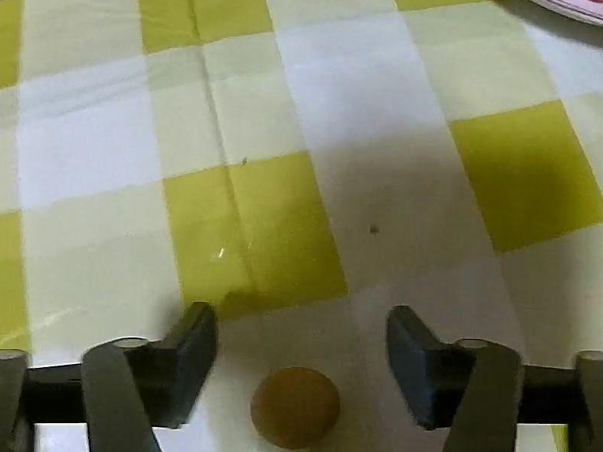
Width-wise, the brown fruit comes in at 0.028 m.
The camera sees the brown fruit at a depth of 0.173 m.
